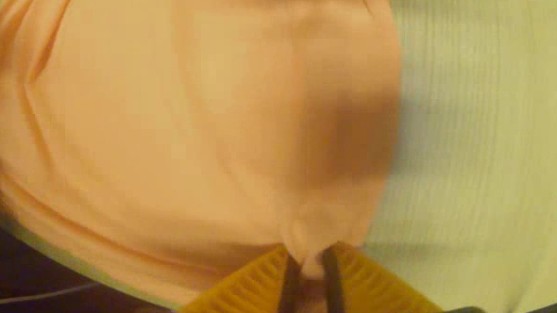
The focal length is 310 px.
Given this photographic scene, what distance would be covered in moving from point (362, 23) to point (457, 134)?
75 mm

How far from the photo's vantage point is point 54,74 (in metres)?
0.147

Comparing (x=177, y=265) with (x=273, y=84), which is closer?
(x=273, y=84)

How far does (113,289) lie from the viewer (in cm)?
17.2

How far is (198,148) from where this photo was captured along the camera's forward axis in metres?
0.141

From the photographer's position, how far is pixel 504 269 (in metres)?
0.130

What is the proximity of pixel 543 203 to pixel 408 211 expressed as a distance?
0.087m

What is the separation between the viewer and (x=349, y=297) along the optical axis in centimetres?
9.8

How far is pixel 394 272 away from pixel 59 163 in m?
0.206

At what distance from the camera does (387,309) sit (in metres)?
0.087

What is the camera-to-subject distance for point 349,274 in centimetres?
11.4

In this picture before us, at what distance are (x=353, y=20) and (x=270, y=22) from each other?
39 millimetres

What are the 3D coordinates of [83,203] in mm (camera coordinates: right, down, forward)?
(-120, 37, 158)

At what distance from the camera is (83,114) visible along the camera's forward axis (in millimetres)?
148

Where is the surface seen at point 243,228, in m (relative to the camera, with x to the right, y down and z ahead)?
(-0.018, 0.040, 0.145)

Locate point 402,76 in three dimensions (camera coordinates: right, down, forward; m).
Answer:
(0.057, -0.041, 0.127)

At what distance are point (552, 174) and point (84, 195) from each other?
272 millimetres

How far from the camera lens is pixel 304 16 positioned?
0.412ft

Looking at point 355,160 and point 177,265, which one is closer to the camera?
point 355,160

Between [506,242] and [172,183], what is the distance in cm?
18.2
